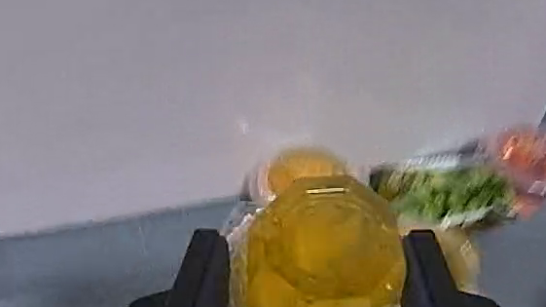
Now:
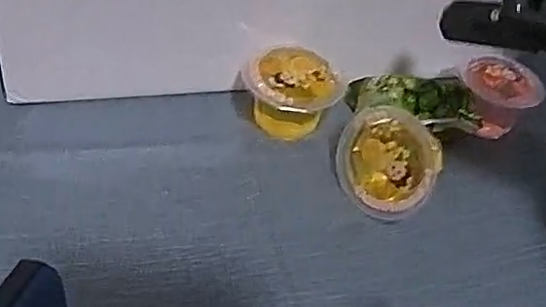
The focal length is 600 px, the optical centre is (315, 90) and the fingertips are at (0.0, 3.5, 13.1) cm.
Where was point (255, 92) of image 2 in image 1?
[265, 204]
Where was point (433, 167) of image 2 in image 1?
[469, 269]
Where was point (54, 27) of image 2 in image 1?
[29, 155]
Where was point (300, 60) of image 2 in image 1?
[312, 165]
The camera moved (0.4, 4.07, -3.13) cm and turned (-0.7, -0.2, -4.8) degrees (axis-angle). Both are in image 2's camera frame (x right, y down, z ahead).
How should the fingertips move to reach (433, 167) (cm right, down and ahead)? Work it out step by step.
In image 1: (469, 269)
Lens distortion: too large to triangulate
Depth ≈ 23.4 cm
Right of the camera = (x - centre x) * depth / focal length = (433 - 315) * 23.4 / 600 = 4.6 cm
Down from the camera = (y - centre y) * depth / focal length = (167 - 90) * 23.4 / 600 = 3.0 cm
Offset = (right, down, depth) - fingertips = (4.6, 3.0, 23.4) - (0.0, 3.5, 13.1) = (4.6, -0.5, 10.3) cm
Would closing now pinch that exact spot? no
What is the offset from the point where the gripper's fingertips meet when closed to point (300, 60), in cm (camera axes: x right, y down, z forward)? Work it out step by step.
In image 1: (312, 165)
Lens distortion: small
With the camera's turn undone = (312, 165) rotated by (0.7, 0.2, 4.8) degrees = (308, 157)
Shift in y = 157 - 60 = 97 px
Pixels from centre = 157 - 90 = 67 px
Depth = (focal length * move down - pixels from centre * move ahead) / shift = (600 * 4.07 - 67 * (-3.13)) / 97 = (2442 - (-209.71)) / 97 = 2651.71 / 97 = 27.3 cm
Right of the camera = (x - centre x) * depth / focal length = (300 - 315) * 27.3 / 600 = -0.7 cm
Down from the camera = (y - centre y) * depth / focal length = (60 - 90) * 27.3 / 600 = -1.4 cm
Offset = (right, down, depth) - fingertips = (-0.7, -1.4, 27.3) - (0.0, 3.5, 13.1) = (-0.7, -4.9, 14.2) cm
Would closing now pinch that exact spot? no
